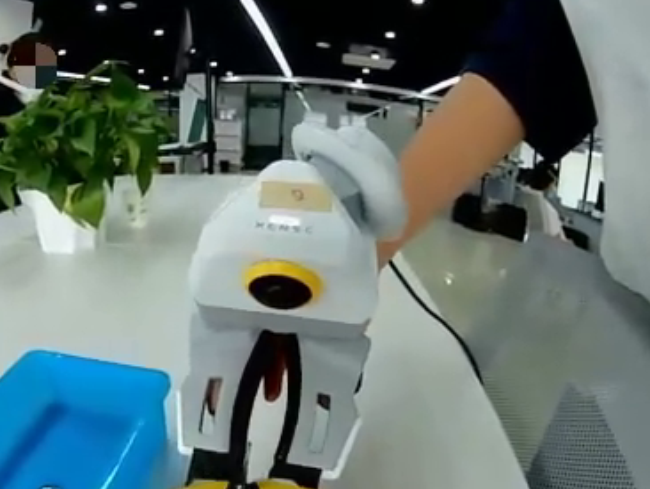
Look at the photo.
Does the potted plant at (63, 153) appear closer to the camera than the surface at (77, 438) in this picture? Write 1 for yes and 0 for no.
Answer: 0
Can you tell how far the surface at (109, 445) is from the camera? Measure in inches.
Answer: 7.8 inches
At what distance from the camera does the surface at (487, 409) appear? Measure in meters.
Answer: 0.302 meters
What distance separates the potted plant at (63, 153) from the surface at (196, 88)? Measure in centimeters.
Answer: 171.3 centimeters
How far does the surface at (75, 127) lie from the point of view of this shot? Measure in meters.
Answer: 0.452 meters
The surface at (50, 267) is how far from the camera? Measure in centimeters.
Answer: 49.2 centimeters
